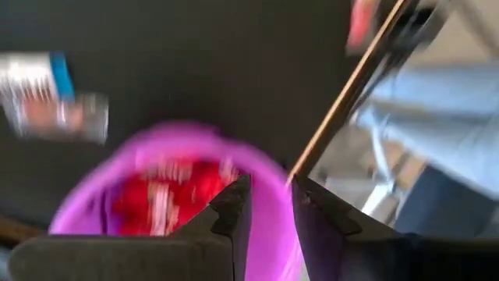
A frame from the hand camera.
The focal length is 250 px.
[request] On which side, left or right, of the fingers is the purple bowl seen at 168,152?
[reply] left
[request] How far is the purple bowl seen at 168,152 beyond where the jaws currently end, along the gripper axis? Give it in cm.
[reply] 4.2
